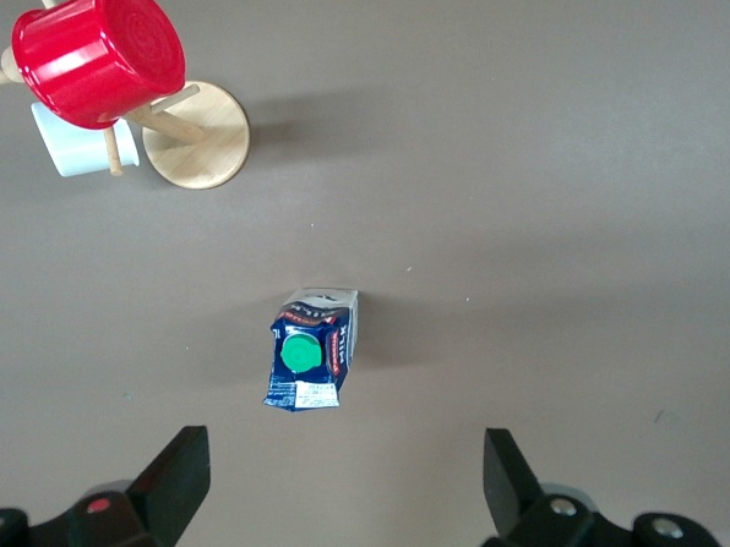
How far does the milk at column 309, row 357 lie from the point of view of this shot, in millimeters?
approx. 403 mm
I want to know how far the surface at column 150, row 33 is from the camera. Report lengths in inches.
approx. 11.8 in
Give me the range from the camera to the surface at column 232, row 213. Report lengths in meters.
approx. 0.592 m
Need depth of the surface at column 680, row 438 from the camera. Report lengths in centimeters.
approx. 61.5 cm
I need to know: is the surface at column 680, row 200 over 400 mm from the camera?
yep
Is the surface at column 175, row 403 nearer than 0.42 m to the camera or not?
nope
